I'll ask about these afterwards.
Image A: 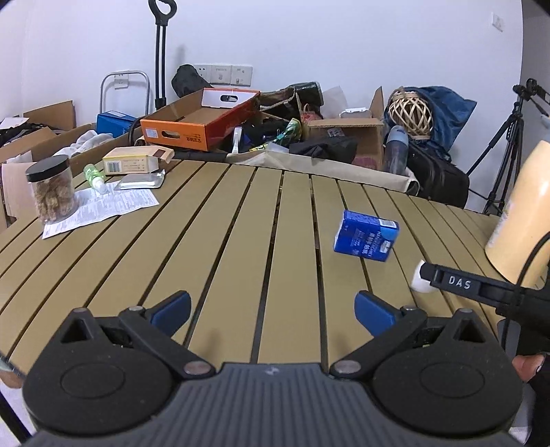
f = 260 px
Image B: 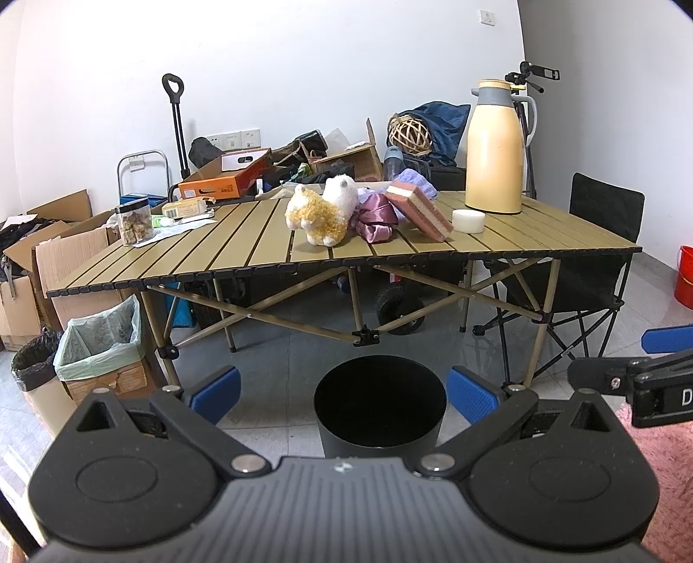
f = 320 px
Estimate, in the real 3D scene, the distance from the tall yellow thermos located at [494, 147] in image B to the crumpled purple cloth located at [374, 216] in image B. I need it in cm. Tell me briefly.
Somewhere around 37.2 cm.
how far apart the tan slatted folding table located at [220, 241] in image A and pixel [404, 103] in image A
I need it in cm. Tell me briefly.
That's roughly 91.5 cm.
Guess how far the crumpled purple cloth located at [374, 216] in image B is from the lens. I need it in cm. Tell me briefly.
About 48.6 cm.
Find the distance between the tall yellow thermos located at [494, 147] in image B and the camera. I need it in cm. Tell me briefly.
I'd say 61.2 cm.
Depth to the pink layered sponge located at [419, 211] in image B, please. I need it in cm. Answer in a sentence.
The camera is 45.2 cm from the pink layered sponge located at [419, 211] in image B.
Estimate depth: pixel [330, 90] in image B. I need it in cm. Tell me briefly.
128.5 cm.
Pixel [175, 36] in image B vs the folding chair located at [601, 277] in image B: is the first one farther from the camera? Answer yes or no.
Yes.
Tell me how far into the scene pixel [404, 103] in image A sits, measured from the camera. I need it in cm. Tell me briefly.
Close to 82.3 cm.
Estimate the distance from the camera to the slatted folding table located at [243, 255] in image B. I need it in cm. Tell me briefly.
Somewhere near 48.3 cm.
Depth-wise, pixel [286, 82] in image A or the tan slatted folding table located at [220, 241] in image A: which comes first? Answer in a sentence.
It looks like the tan slatted folding table located at [220, 241] in image A is nearer.
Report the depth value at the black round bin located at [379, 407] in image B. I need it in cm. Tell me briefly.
Roughly 64.7 cm.
